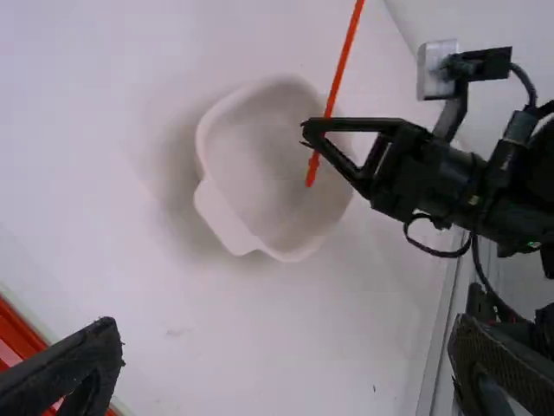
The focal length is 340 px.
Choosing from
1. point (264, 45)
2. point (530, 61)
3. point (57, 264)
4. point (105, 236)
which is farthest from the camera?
point (530, 61)

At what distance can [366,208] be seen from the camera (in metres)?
0.448

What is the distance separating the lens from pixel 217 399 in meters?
0.239

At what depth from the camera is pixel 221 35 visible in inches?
13.88

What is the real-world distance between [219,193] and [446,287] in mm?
440

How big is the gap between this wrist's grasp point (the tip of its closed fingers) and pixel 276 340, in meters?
0.208

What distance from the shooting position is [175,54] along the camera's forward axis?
0.997 ft

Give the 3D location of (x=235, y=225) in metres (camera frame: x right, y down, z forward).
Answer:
(-0.035, 0.010, 0.241)

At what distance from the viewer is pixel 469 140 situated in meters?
0.846

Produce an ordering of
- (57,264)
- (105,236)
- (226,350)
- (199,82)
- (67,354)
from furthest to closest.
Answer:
1. (199,82)
2. (226,350)
3. (105,236)
4. (57,264)
5. (67,354)

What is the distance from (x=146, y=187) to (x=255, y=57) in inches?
8.50

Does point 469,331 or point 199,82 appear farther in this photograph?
point 199,82

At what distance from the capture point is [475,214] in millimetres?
256

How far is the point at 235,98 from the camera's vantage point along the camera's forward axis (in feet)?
0.944

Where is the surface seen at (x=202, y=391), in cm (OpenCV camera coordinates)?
(-5.7, 12.5, 23.3)

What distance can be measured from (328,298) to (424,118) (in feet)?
1.763

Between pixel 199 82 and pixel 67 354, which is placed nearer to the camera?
pixel 67 354

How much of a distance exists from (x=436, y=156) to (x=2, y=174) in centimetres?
27.1

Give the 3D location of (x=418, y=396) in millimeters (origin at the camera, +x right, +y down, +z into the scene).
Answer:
(162, 224, 405)

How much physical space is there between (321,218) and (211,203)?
0.134 metres

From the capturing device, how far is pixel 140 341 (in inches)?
8.48

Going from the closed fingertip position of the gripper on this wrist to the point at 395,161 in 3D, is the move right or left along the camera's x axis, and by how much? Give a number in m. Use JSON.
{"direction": "right", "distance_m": 0.084}

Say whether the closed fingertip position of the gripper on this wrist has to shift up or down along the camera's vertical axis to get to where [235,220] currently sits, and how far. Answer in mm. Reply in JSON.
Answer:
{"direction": "up", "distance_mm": 28}

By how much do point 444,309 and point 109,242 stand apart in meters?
0.463

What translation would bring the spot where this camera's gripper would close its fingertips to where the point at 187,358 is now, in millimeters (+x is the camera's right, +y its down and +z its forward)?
(-68, 67, 138)

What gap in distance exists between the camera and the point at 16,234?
0.616ft

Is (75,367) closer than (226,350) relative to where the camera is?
Yes
